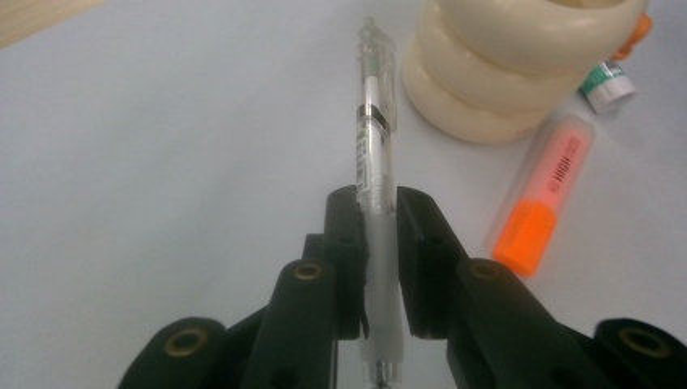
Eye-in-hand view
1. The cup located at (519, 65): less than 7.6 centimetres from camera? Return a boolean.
false
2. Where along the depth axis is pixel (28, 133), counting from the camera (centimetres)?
That's 20.1 centimetres.
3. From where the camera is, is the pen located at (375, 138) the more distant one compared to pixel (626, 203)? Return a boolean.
false
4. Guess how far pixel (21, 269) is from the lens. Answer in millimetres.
It's roughly 174 millimetres from the lens.
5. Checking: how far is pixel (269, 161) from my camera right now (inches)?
It's 8.3 inches away.
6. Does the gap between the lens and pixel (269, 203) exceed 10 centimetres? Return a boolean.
true
